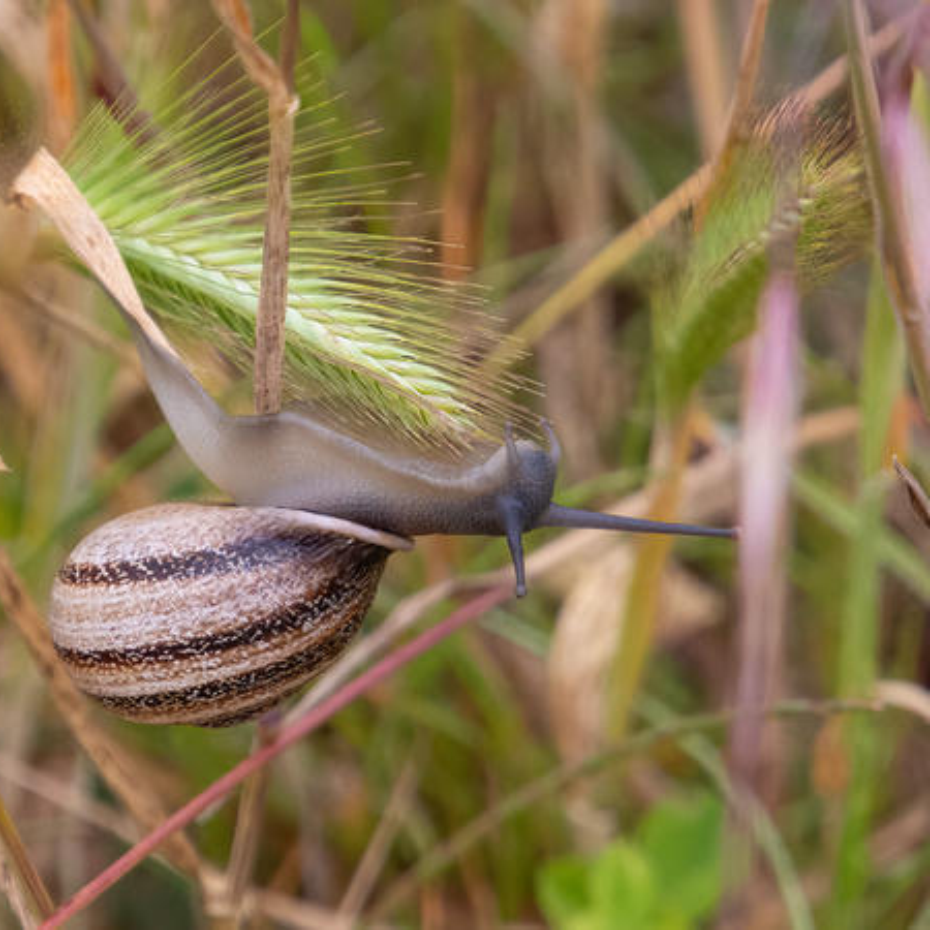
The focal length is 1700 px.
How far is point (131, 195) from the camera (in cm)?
12.2
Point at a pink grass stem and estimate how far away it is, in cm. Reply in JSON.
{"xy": [277, 749], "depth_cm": 12.7}
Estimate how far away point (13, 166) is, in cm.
11.9
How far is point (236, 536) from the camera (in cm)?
12.1
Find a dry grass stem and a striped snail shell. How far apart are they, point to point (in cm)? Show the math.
Dry grass stem: pixel (50, 666), depth ≈ 13.3 cm
Striped snail shell: pixel (211, 608), depth ≈ 11.8 cm
Offset in the image plane ≈ 1.5 cm
Depth offset = 13.3 − 11.8 = 1.5 cm
Straight-line distance = √(offset in the image plane² + depth offset²) = √(1.5² + 1.5²) = 2.1 cm
